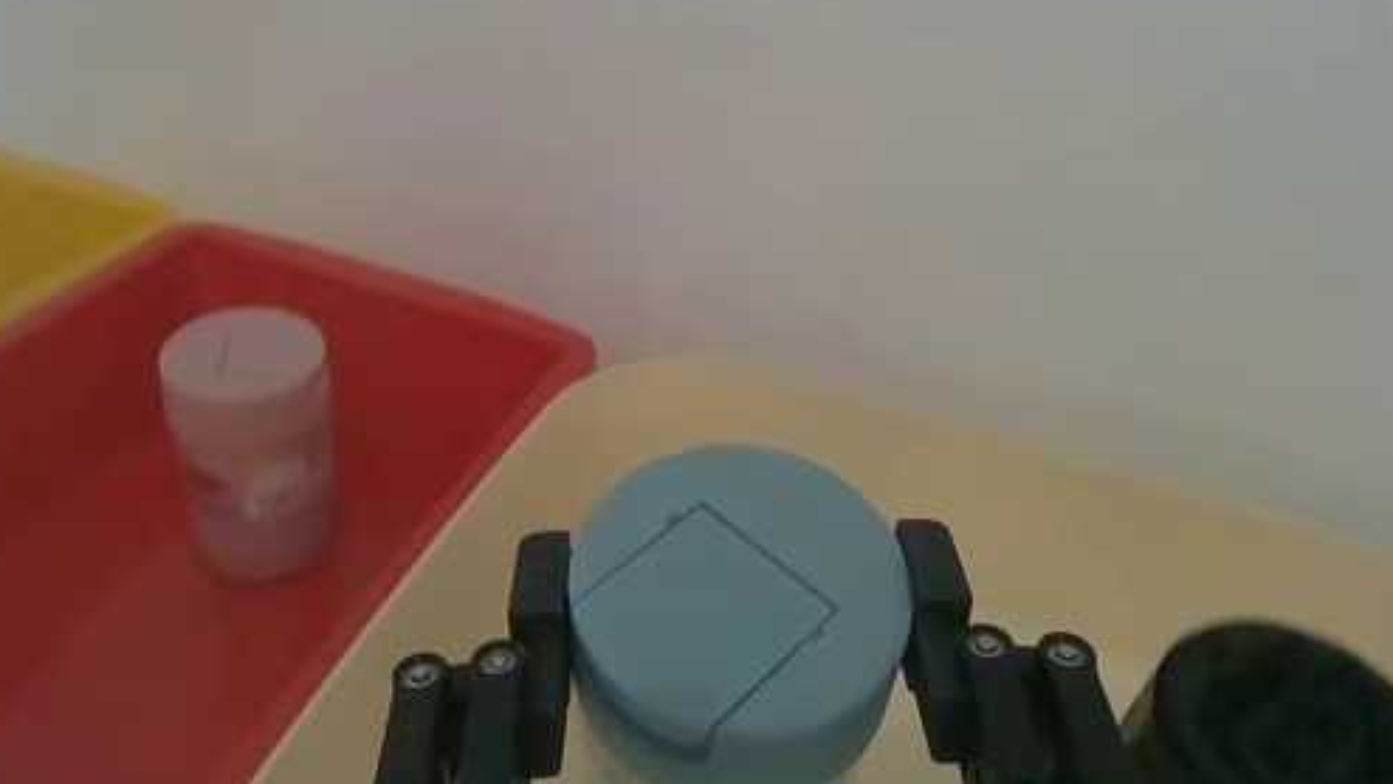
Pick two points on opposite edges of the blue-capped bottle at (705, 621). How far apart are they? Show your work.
Actual size ≈ 4.6 cm
Opposite edges: (574, 625), (910, 615)
Size in the image = √((910 − 574)² + (625 − 615)²) = 336 px
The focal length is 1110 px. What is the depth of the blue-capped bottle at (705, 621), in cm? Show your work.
Distance = focal length × actual size / size in the image = 1110 × 4.6 / 336 = 15.2 cm
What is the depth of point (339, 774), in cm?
25.3
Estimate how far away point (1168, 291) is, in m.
0.376
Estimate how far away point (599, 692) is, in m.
0.151
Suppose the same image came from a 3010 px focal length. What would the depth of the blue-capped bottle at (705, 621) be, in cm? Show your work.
Distance = focal length × actual size / size in the image = 3010 × 4.6 / 336 = 41.2 cm
